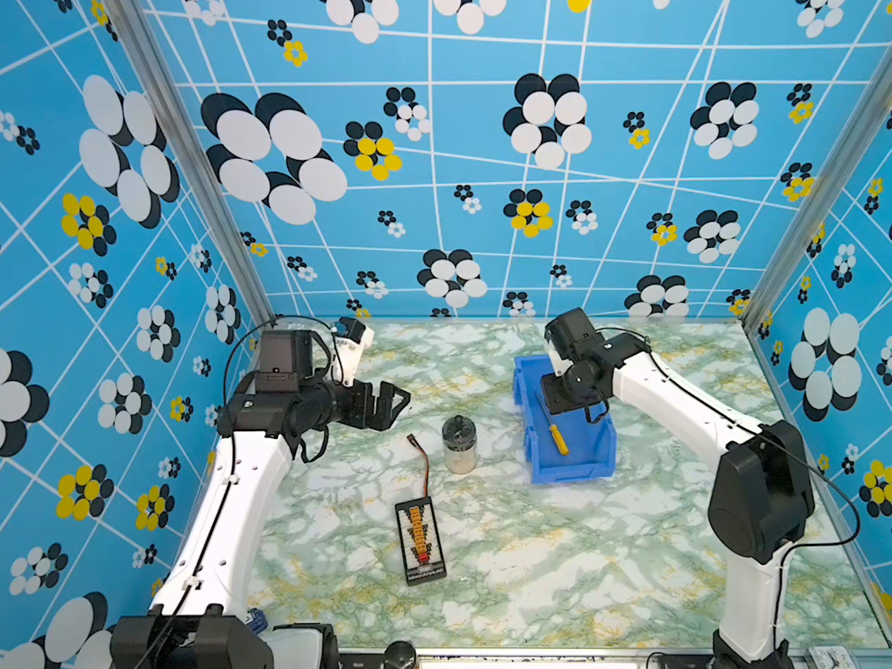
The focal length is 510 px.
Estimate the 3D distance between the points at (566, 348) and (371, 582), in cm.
50.7
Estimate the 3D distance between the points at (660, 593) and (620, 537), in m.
0.105
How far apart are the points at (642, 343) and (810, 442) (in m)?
0.641
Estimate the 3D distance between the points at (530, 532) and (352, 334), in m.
0.477
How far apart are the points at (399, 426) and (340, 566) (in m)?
0.288
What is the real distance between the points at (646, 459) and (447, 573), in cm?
44.0
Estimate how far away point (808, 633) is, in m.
0.795
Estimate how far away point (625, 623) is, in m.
0.805
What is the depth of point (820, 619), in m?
0.804
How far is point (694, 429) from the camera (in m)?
0.563
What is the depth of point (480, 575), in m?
0.852
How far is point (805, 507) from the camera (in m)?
0.534
